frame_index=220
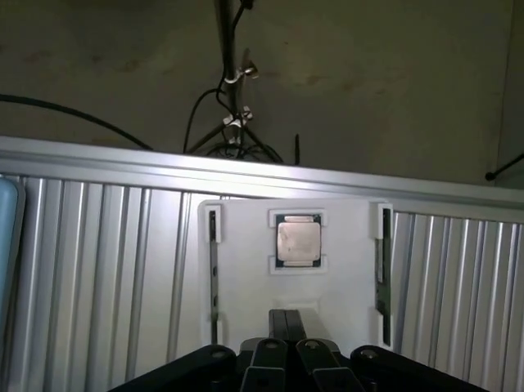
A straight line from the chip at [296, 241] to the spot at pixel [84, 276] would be 213 millimetres long.
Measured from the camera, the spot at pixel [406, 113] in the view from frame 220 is 1232 millimetres away.
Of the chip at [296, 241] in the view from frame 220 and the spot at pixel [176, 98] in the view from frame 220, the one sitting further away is the spot at pixel [176, 98] in the view from frame 220.
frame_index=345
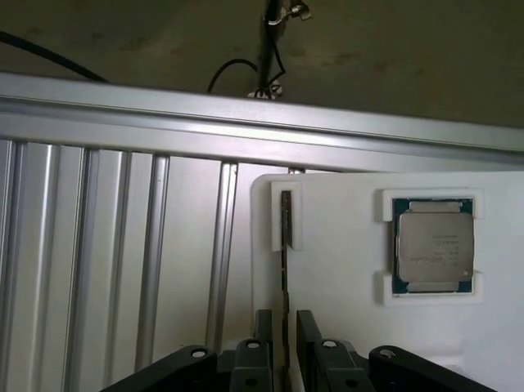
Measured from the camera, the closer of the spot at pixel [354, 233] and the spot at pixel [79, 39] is the spot at pixel [354, 233].
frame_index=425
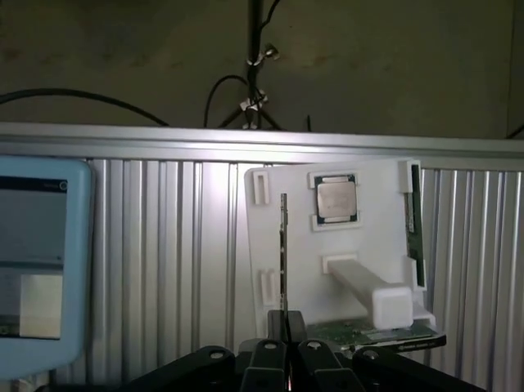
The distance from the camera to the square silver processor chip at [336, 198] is 352 millimetres.
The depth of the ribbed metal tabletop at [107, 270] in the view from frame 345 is 183 millimetres.
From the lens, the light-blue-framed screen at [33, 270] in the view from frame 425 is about 324 millimetres away.
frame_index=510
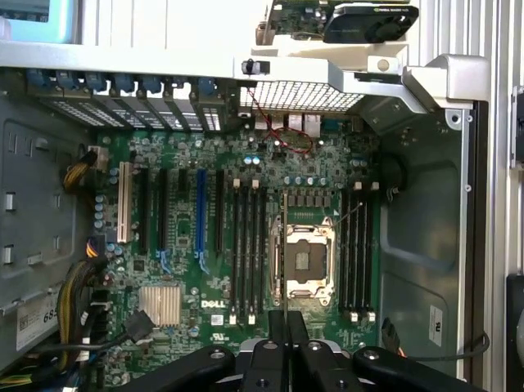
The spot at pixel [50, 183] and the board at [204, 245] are 158 millimetres apart.
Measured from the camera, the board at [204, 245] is 356 millimetres away.
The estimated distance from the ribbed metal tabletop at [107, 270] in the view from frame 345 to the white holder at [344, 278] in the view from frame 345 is 136 millimetres.
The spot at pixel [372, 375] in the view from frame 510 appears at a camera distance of 95 millimetres.
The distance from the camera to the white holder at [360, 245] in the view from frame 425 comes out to 368 millimetres.
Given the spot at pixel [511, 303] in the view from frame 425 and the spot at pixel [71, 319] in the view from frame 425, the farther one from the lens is the spot at pixel [511, 303] in the view from frame 425.
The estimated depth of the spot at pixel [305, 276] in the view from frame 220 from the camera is 327 millimetres.
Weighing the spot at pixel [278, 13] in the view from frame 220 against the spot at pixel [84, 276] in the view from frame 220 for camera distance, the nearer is the spot at pixel [84, 276] in the view from frame 220.
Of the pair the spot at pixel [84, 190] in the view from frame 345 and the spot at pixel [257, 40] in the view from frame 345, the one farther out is the spot at pixel [257, 40] in the view from frame 345.
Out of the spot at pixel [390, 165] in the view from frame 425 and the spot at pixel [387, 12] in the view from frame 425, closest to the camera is the spot at pixel [390, 165] in the view from frame 425.
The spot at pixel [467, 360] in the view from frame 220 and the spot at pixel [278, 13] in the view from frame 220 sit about 1240 millimetres from each other.
